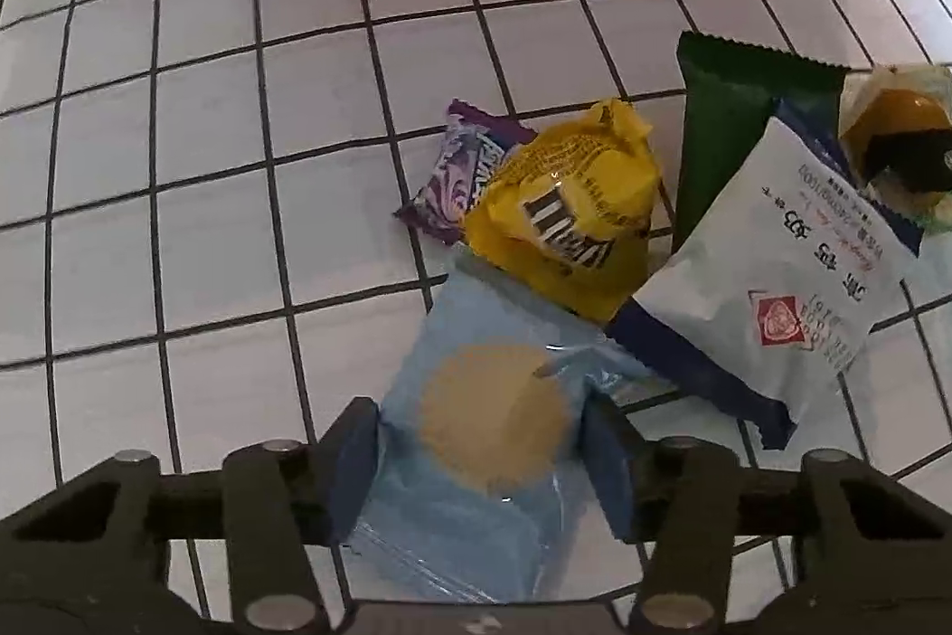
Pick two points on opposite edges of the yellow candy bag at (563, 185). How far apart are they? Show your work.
Real size ≈ 4.1 cm
Edge pixels: (515, 152), (647, 245)
Size in the image = √((647 − 515)² + (245 − 152)²) = 161 px
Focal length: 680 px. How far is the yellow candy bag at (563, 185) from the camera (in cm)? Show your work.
Depth = focal length × real size / size in the image = 680 × 4.1 / 161 = 17.3 cm
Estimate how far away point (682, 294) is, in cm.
15.5
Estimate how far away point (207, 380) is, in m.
0.170
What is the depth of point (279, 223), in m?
0.189
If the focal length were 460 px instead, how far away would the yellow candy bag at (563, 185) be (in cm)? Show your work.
Depth = focal length × real size / size in the image = 460 × 4.1 / 161 = 11.7 cm
